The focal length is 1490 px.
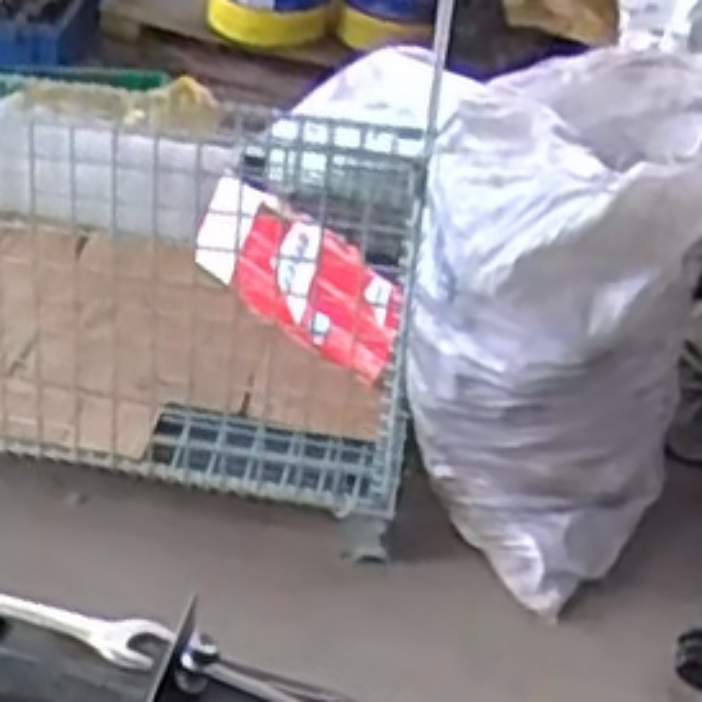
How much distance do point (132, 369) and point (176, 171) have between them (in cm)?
32.8

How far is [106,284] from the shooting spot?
6.559ft

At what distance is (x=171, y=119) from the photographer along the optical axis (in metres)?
2.55

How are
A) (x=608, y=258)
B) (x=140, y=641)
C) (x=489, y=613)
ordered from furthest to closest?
(x=489, y=613) → (x=608, y=258) → (x=140, y=641)

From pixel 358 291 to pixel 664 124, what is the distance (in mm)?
518

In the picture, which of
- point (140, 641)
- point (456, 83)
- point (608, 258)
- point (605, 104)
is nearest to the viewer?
point (140, 641)

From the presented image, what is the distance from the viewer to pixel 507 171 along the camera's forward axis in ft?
5.78

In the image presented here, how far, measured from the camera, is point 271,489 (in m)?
2.06

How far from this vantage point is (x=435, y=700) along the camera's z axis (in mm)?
2064

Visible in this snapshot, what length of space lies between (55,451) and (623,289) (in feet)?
2.63

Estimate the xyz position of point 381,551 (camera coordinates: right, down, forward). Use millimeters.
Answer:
(42, 282, 2106)

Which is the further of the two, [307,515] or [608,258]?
[307,515]

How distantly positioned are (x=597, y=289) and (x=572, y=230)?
4.17 inches

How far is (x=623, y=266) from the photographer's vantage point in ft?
5.70

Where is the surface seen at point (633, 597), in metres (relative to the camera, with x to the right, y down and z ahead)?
(0.385, 0.338, 2.090)

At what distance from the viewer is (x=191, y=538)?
2246 millimetres

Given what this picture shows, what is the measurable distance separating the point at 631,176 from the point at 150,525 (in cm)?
96.5

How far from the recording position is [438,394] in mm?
1994

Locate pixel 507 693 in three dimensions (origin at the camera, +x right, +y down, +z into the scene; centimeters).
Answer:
(21.0, 46.4, 205.3)

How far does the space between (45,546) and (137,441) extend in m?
0.33

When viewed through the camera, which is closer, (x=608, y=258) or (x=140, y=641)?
(x=140, y=641)

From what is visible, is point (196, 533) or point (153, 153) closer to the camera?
point (153, 153)

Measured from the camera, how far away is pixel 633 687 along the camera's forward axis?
2.01m
